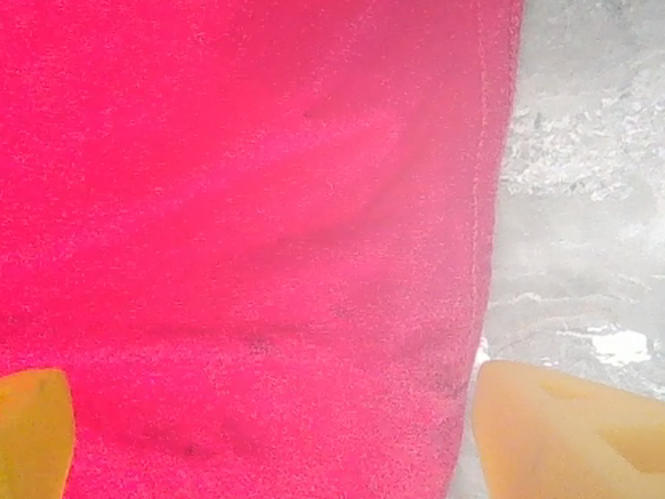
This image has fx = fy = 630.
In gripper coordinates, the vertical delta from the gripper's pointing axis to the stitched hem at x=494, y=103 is 0.9 inches up.
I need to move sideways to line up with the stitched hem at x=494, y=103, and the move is 2.1 inches to the right.
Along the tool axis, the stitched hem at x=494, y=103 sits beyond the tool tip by 2.6 inches.
